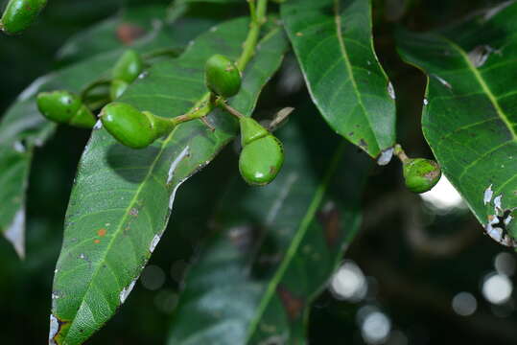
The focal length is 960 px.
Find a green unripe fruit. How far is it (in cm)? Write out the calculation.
Position in the image: (133, 125)
Edges: (100, 116), (170, 130)
Size in the image = sqrt((170 - 100)**2 + (130 - 116)**2) = 71 px
Real size ~ 1.9 cm
Distance = focal length * real size / size in the image = 960 * 1.9 / 71 = 25.7 cm
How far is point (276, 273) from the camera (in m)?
0.38
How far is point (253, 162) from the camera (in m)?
0.26
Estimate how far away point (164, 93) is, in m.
0.30
